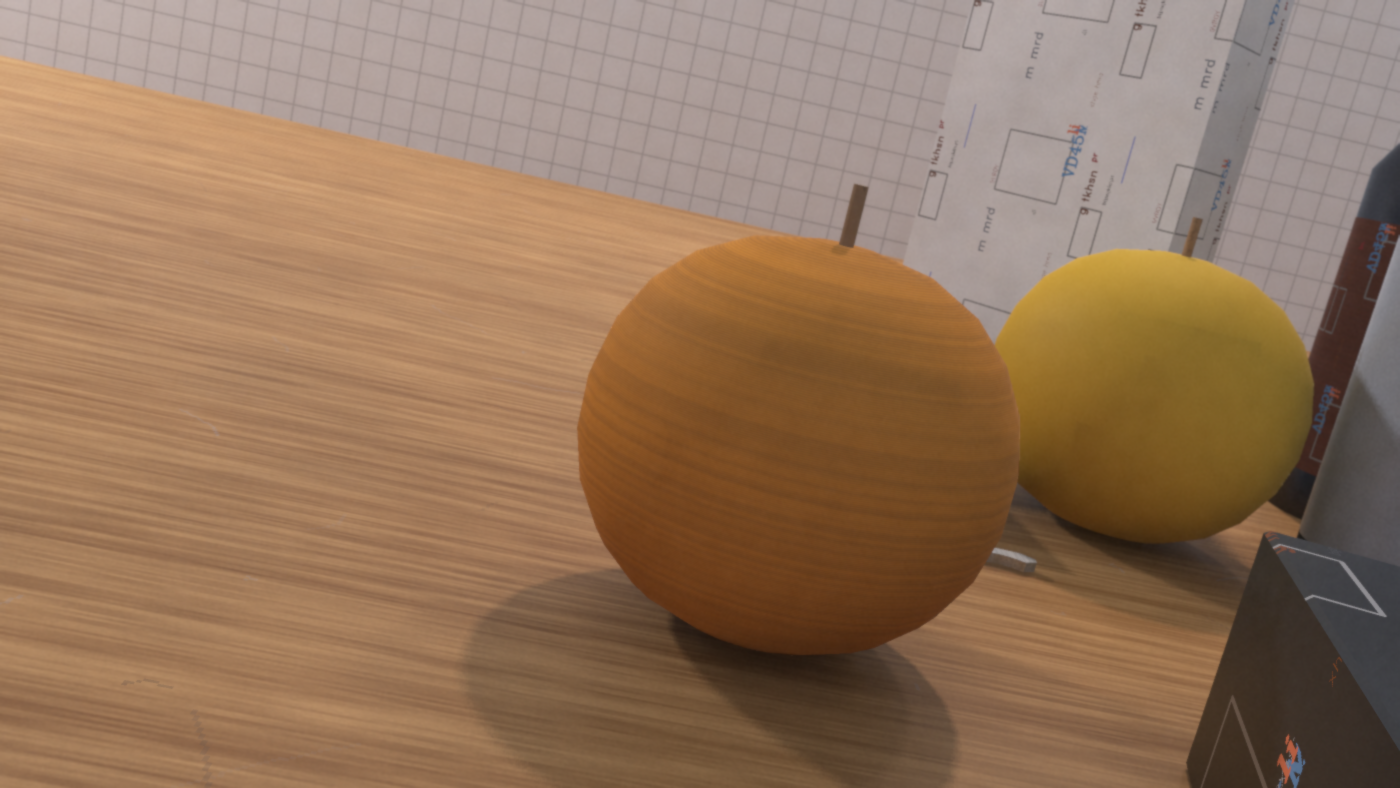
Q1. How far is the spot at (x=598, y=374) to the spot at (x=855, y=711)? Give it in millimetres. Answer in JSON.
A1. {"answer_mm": 67}

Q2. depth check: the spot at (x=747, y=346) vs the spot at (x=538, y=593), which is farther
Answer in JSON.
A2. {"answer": "spot at (x=538, y=593)"}

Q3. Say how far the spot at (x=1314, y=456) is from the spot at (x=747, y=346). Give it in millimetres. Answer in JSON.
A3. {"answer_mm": 301}

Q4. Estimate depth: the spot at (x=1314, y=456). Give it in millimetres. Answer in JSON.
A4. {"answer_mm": 427}

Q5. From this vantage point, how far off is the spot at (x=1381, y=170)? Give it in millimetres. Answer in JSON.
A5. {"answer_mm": 420}

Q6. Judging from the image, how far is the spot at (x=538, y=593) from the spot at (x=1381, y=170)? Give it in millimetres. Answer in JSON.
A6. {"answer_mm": 327}

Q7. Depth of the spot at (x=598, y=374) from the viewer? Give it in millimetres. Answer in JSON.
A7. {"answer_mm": 215}

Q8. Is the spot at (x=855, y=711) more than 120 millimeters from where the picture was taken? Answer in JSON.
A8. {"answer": true}

